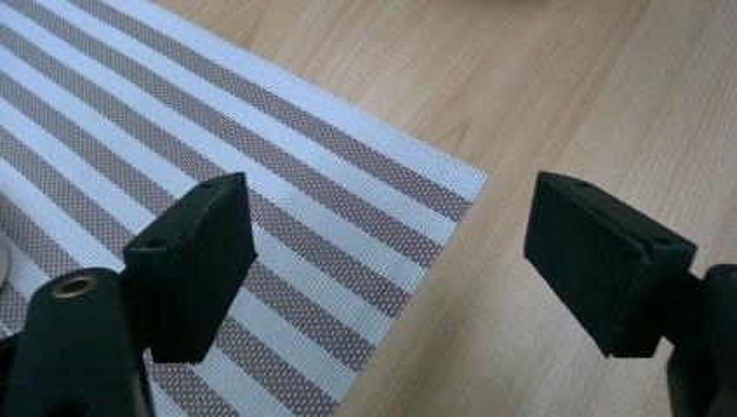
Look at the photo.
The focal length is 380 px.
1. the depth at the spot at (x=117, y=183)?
Approx. 0.175 meters
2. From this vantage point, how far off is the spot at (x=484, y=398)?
Approx. 0.127 meters
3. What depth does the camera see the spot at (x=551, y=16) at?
Approx. 0.191 meters
